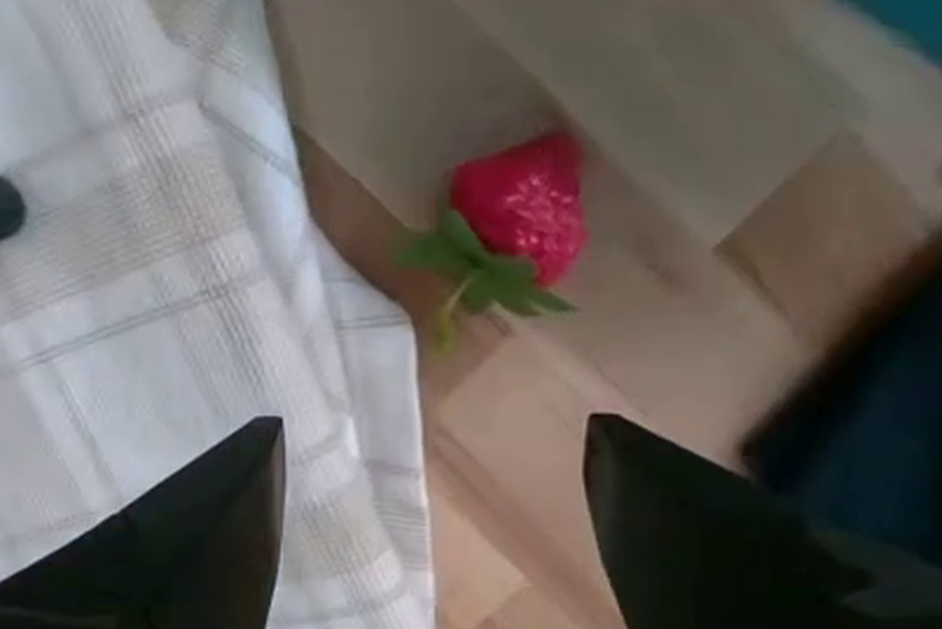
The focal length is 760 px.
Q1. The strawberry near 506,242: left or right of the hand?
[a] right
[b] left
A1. [a]

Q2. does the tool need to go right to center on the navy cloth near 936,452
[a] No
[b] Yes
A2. [b]

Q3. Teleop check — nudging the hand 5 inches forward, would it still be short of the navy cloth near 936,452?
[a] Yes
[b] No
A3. [b]

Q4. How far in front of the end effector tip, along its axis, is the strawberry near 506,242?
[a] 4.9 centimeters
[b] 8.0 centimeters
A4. [a]

